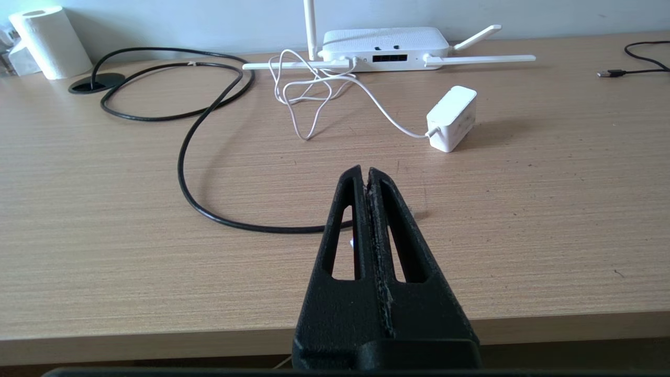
**Question:** Let me know the depth of the router. Answer in centimeters.
**Answer:** 57.4 cm

**Question:** Estimate the distance from the camera to the white adapter. Answer in centimeters.
**Answer:** 35.2 cm

**Question:** Looking at the white adapter, how wide is it, in centimeters?
**Answer:** 7.2 cm

